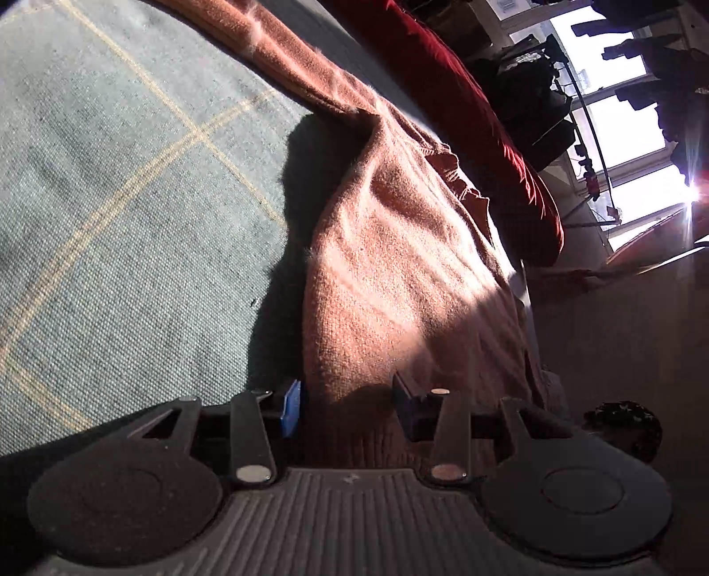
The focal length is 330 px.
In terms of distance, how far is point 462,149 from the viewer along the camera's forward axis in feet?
2.495

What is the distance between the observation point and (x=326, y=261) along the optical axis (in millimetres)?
176

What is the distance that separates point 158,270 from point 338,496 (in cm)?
10.9

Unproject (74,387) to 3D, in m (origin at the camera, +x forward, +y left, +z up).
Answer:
(0.079, 0.092, -0.030)

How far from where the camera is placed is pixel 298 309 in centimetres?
17.2

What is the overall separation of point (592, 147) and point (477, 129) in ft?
7.239

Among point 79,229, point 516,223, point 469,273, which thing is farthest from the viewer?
point 516,223

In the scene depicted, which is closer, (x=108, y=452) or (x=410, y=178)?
(x=108, y=452)

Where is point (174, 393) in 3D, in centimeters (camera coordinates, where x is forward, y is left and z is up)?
(10.8, 6.6, -3.6)

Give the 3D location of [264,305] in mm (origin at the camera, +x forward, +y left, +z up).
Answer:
(156, 42, -3)

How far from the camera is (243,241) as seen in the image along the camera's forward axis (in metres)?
0.158

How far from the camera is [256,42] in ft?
0.645

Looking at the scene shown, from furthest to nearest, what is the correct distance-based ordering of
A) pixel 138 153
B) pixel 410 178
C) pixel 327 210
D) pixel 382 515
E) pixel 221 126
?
pixel 410 178 → pixel 327 210 → pixel 221 126 → pixel 138 153 → pixel 382 515

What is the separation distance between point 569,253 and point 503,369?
2.303 meters

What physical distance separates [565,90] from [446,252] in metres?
1.843

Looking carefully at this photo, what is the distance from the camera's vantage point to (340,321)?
164 mm

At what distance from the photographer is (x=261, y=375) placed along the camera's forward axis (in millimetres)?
142

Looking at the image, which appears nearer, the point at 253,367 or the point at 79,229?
the point at 79,229

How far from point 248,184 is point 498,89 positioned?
1.652m

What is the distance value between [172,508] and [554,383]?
1.660m

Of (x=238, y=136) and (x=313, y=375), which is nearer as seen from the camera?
(x=313, y=375)

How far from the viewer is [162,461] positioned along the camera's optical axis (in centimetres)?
5.8

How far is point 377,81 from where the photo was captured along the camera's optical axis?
1.537 feet
